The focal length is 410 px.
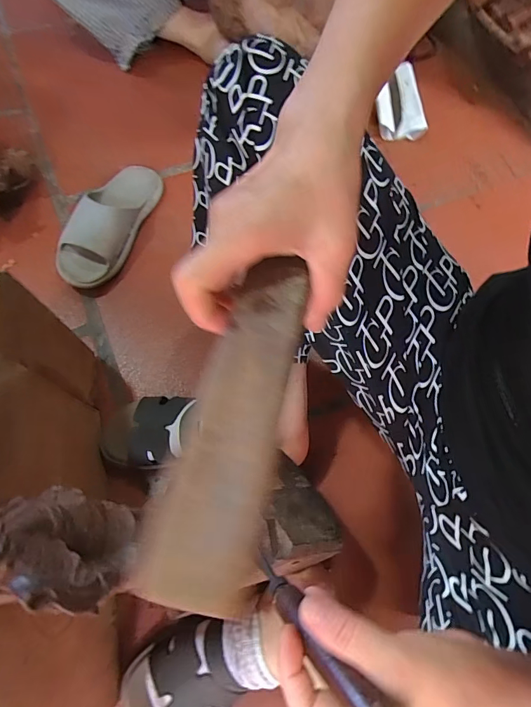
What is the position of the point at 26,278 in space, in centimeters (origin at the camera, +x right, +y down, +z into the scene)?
(-37.7, -11.9, 64.3)

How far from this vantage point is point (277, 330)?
203 mm

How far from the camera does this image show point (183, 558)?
0.148m

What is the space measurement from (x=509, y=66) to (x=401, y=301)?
2.641 feet

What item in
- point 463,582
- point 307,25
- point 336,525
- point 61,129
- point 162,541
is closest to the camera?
point 162,541

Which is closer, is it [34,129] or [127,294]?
[127,294]

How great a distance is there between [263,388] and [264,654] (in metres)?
0.320

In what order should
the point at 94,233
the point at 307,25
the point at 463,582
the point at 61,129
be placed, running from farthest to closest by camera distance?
the point at 61,129, the point at 307,25, the point at 94,233, the point at 463,582

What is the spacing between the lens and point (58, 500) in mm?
275

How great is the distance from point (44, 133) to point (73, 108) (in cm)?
7.5

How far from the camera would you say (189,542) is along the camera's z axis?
0.151m

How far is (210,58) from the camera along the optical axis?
0.839 meters

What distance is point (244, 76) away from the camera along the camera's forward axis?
13.94 inches

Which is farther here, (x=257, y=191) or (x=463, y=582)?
(x=463, y=582)

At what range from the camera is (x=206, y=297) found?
0.681 ft

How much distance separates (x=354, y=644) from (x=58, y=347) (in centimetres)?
42.6

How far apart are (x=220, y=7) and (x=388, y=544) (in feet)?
3.163

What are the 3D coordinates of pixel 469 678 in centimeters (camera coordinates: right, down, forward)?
(10.5, 16.7, 20.9)

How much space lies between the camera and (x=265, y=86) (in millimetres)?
348

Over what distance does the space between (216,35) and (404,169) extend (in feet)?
1.516

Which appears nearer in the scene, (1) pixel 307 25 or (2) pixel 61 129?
(1) pixel 307 25

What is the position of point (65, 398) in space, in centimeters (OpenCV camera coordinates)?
(-22.7, 5.1, 46.3)

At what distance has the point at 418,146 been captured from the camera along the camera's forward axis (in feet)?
2.657
